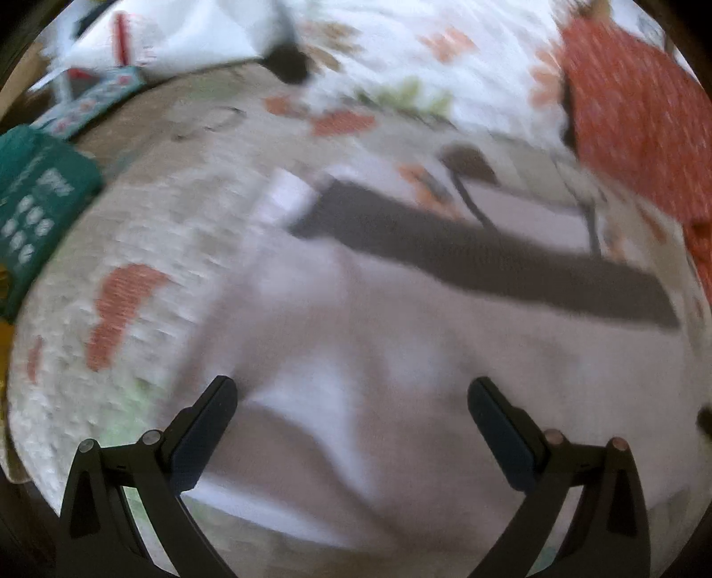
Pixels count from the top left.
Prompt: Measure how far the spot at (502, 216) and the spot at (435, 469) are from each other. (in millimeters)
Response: About 213 mm

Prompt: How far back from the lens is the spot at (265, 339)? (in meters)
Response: About 0.128 m

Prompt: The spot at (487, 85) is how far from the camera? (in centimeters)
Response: About 24.9 cm

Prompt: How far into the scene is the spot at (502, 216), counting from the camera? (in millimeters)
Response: About 214 mm

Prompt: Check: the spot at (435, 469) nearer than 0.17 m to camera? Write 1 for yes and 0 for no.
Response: 1

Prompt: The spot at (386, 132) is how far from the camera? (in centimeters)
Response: About 28.3 cm

